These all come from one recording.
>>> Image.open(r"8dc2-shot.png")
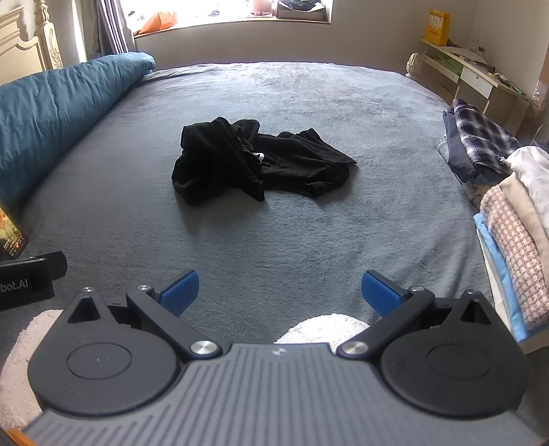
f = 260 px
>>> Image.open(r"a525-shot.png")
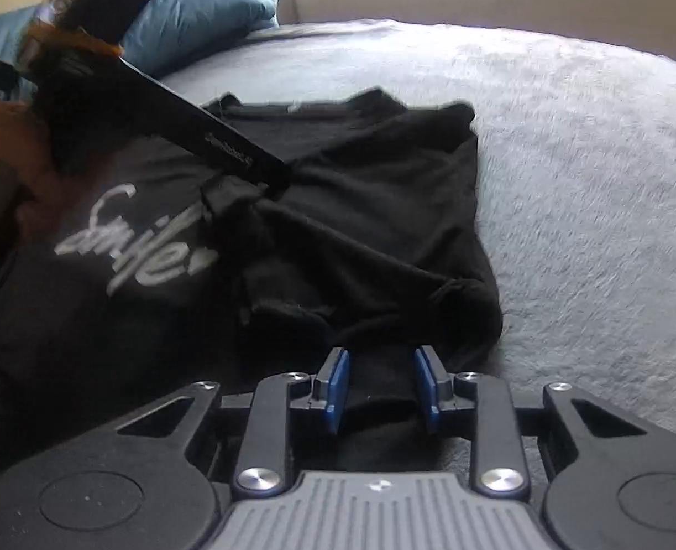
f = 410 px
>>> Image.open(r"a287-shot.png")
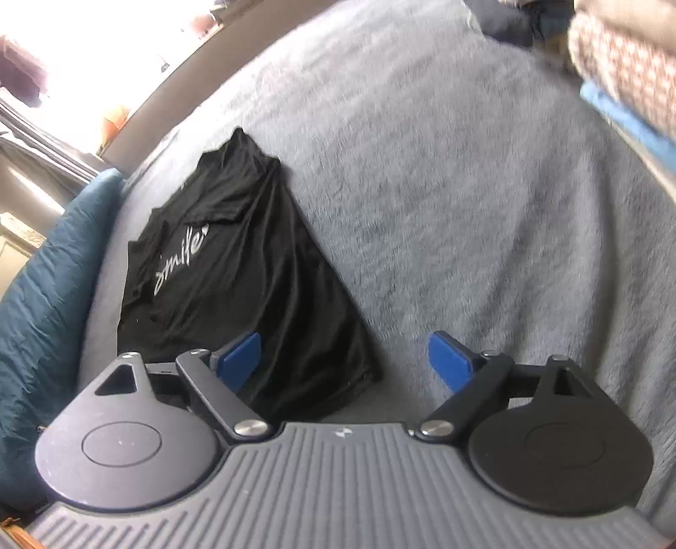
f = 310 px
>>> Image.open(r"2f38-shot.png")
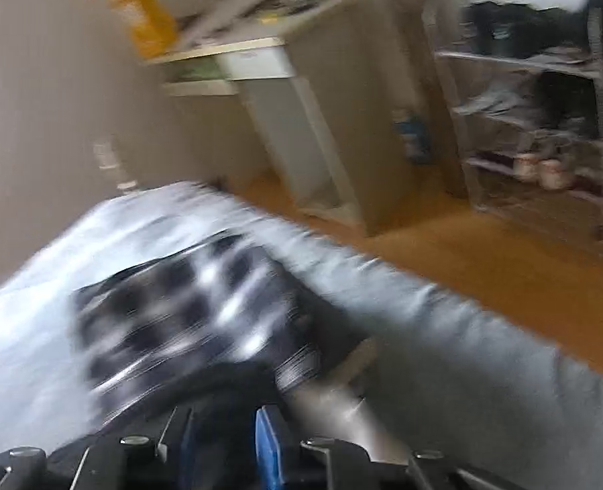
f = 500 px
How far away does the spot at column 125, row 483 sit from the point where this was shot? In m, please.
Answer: approx. 0.072 m
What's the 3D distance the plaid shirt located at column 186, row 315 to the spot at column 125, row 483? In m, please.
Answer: approx. 0.370 m
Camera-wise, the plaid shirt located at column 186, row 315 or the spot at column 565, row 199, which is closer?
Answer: the plaid shirt located at column 186, row 315
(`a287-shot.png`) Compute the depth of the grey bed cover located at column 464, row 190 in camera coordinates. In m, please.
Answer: approx. 0.264 m
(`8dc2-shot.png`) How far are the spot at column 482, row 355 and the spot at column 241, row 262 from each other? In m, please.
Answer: approx. 0.375 m
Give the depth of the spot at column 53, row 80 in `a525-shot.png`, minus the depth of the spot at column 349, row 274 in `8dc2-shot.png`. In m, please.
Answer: -0.261 m
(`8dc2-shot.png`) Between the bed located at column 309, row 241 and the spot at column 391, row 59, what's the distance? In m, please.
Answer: approx. 1.747 m
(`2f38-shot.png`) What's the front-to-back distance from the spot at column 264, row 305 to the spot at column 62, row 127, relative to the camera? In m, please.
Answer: approx. 1.187 m
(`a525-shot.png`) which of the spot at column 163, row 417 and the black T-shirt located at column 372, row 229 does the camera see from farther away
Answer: the black T-shirt located at column 372, row 229
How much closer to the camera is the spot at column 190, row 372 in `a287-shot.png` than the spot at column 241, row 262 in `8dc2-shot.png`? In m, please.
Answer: 0.324 m
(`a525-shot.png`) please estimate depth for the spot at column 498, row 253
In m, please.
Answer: approx. 0.179 m
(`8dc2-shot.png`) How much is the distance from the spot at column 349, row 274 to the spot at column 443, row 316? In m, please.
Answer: approx. 0.318 m
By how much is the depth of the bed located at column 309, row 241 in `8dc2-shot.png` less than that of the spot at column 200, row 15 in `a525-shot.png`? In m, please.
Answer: 0.205 m
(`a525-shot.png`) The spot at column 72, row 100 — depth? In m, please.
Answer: approx. 0.142 m
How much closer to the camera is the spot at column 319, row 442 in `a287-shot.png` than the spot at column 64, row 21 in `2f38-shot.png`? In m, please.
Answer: 1.429 m
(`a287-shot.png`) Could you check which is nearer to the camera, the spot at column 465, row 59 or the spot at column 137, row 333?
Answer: the spot at column 465, row 59
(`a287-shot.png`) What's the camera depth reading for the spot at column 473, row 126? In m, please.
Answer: approx. 0.278 m
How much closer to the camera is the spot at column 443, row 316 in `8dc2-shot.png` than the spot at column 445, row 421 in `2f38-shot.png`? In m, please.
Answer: 0.295 m
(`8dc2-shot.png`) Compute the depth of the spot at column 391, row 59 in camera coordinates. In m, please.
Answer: approx. 1.434 m
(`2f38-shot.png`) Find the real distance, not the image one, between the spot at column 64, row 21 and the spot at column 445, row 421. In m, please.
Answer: approx. 1.714 m
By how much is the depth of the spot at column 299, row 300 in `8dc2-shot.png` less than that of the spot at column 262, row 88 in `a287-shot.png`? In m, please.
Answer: 0.249 m
